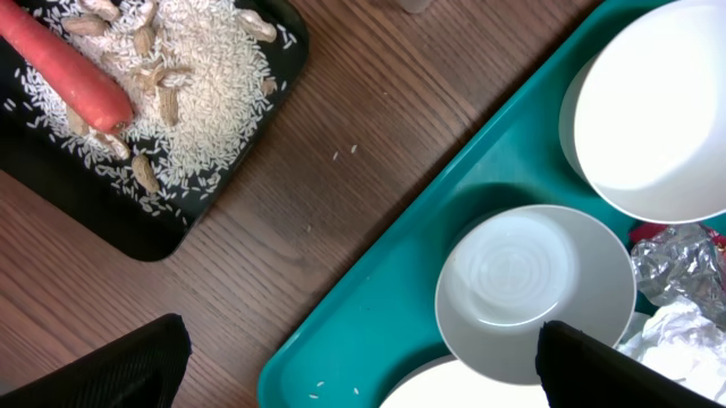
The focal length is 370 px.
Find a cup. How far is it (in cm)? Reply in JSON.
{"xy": [538, 268], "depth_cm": 26.3}
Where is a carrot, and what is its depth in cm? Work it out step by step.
Location: (86, 88)
Edges: (47, 80), (75, 50)
Span in pixels = √((75 - 47)² + (80 - 50)²) = 41 px
True span ≈ 2.5 cm
Depth = focal length × true span / span in pixels = 370 × 2.5 / 41 = 22.6 cm
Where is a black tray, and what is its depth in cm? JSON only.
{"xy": [41, 164], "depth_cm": 26.0}
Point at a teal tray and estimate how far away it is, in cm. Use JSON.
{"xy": [366, 338], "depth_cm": 28.6}
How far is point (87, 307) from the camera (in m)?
0.295
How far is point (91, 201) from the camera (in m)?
0.260
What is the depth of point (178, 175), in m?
0.262
